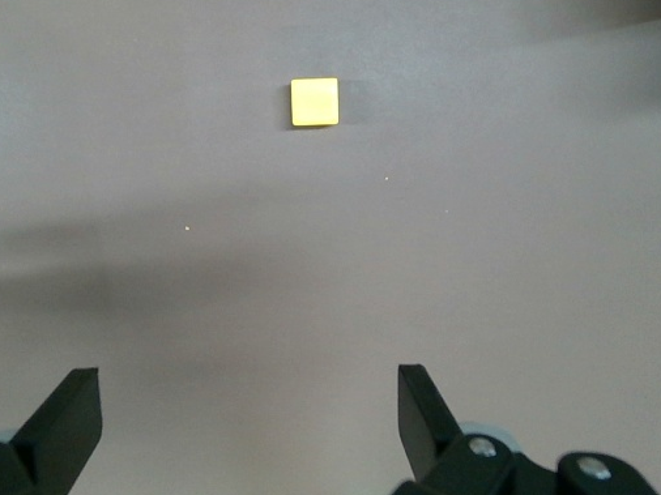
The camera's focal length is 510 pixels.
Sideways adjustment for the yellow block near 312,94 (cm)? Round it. 5 centimeters right
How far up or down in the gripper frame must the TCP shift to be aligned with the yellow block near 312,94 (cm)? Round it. 12 centimeters up
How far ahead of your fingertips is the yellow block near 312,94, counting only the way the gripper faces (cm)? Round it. 40 centimeters
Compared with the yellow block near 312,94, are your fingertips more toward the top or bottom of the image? bottom
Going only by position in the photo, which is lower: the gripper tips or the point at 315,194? the gripper tips
